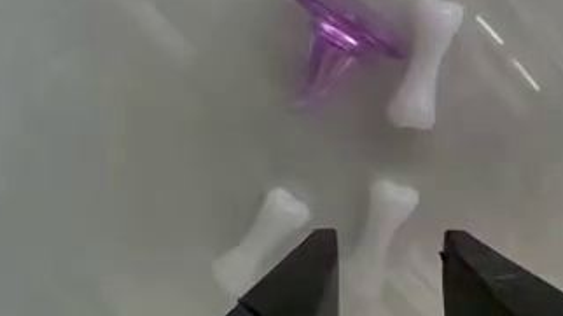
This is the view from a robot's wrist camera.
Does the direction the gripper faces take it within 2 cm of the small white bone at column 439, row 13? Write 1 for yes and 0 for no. 0
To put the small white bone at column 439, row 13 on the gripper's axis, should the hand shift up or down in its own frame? up
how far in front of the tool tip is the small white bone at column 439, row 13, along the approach 1.6 cm
